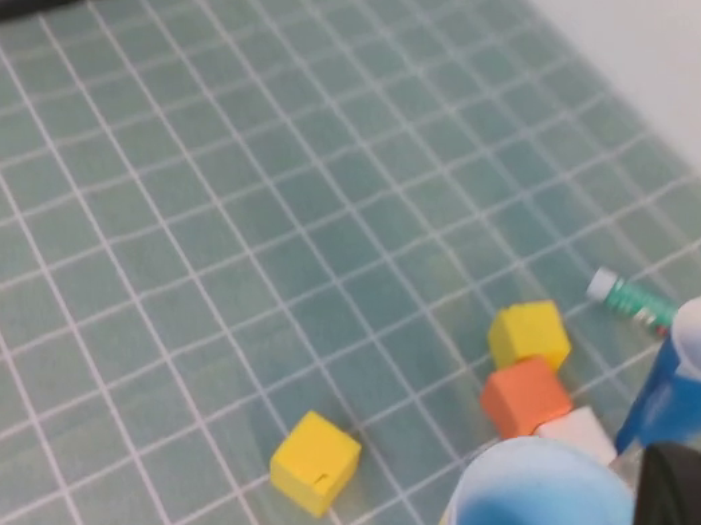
- the spot at pixel (270,352) camera distance: 0.48 metres
- d(the spot at pixel (577,264), the spot at pixel (233,216)): 0.23 metres
- viewer distance to the spot at pixel (524,415): 0.44 metres
- sensor-to-spot at pixel (648,52) distance: 0.59 metres
